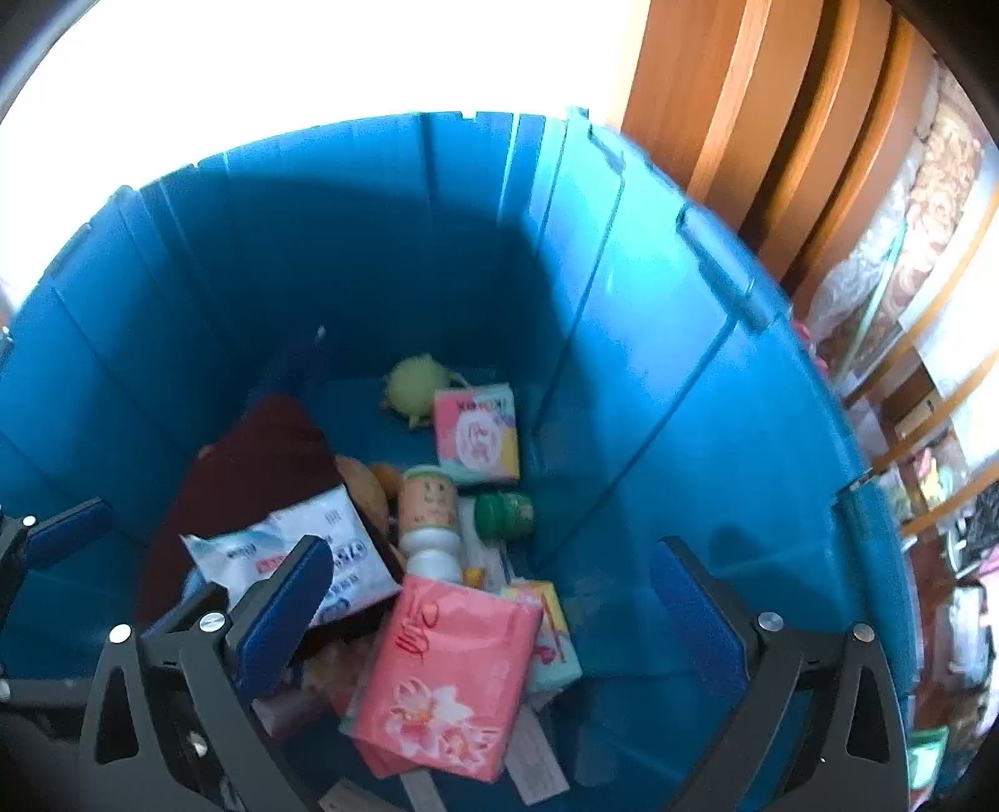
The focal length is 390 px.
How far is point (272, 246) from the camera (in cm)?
26.3
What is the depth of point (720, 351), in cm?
11.2
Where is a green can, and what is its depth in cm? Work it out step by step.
Position in the image: (504, 517)
Edges: (474, 516), (533, 516)
Size in pixels = 533 - 474 = 59 px
Real size: about 4.7 cm
Distance = focal length * real size / size in pixels = 390 * 4.7 / 59 = 31.1 cm
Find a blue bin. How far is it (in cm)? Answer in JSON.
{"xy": [529, 252], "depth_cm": 29.1}
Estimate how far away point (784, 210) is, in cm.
36.0
